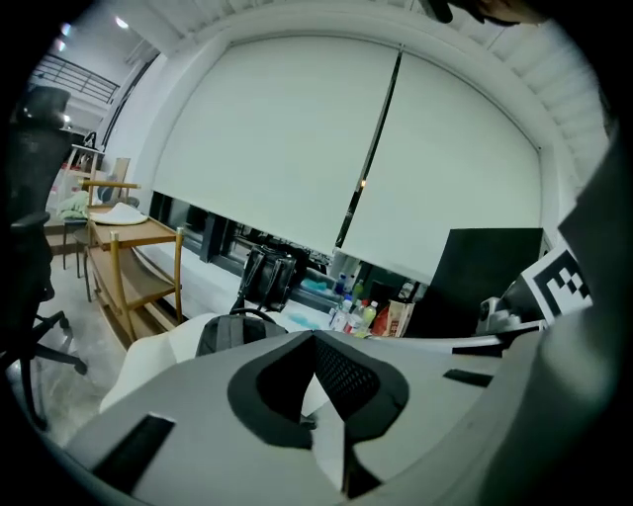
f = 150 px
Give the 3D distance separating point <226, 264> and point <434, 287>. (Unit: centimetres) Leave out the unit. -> 116.1
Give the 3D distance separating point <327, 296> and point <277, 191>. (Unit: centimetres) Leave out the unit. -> 73.9
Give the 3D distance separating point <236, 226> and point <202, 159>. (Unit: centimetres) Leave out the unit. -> 55.0
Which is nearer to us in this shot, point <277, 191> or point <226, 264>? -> point <277, 191>
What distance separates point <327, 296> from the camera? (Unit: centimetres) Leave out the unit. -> 100.5
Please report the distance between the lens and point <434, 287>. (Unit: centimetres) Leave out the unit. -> 45.4
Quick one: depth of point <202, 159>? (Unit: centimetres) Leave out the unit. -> 76.7
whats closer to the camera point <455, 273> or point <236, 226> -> point <455, 273>
